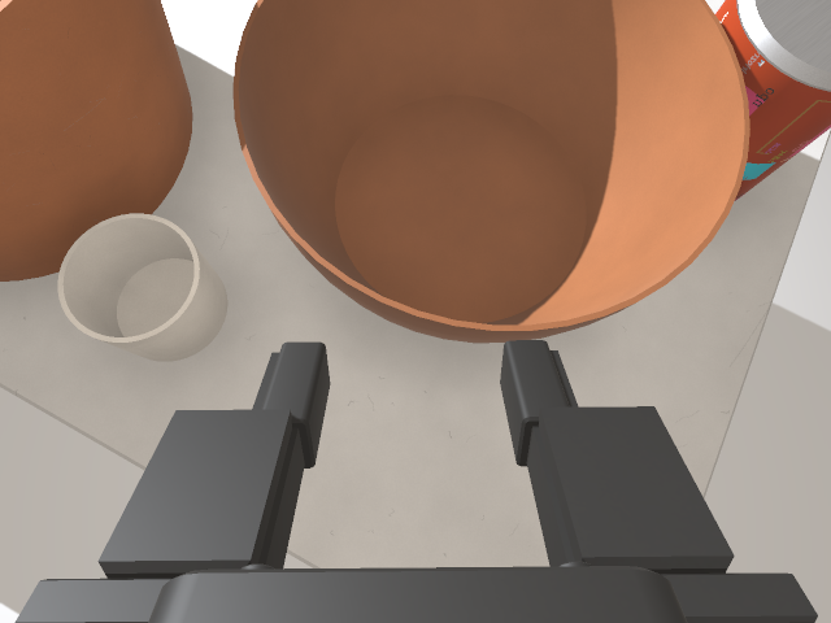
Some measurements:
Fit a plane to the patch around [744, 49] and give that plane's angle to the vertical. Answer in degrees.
0 deg
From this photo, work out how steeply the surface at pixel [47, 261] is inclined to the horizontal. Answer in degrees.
82 deg
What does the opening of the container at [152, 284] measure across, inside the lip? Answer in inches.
2.2 inches
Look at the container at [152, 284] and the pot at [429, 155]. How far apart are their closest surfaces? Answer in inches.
1.7 inches
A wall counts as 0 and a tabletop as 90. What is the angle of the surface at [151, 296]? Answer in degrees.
90 deg
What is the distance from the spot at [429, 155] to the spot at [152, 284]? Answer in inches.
6.5 inches
